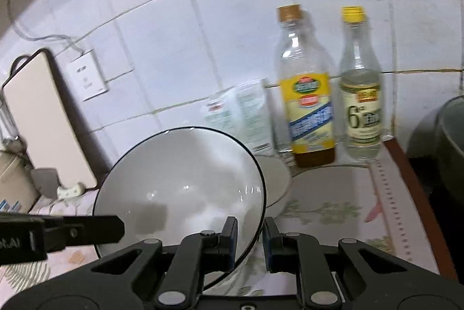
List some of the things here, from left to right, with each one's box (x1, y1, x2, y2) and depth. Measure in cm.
- white cutting board: [3, 51, 97, 189], 45.9 cm
- white wall socket: [68, 51, 108, 101], 44.4 cm
- white plastic packet: [204, 79, 274, 155], 42.6 cm
- yellow label bottle: [279, 5, 335, 167], 34.9 cm
- clear vinegar bottle: [339, 7, 383, 161], 33.7 cm

